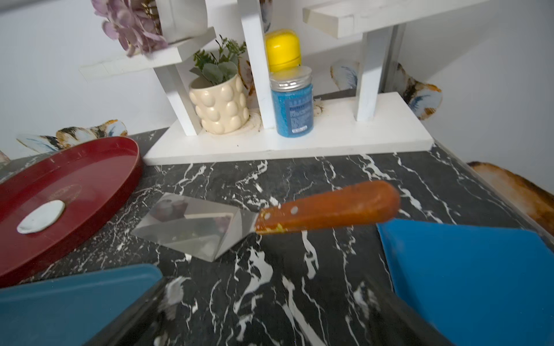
Between the claim that the jar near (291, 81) is further left than the scraper and the claim that the scraper is further left than the jar, which is correct, the second claim or the first claim? the second claim
Splitting the picture with one vertical line so the jar and the scraper land on different sides, which side gets the scraper: right or left? left
